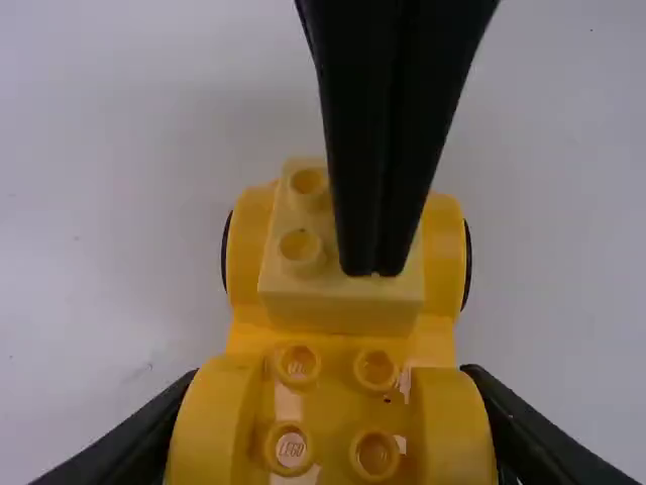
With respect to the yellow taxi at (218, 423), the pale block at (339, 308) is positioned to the right in the frame.
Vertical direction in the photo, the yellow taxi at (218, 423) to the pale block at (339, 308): up.
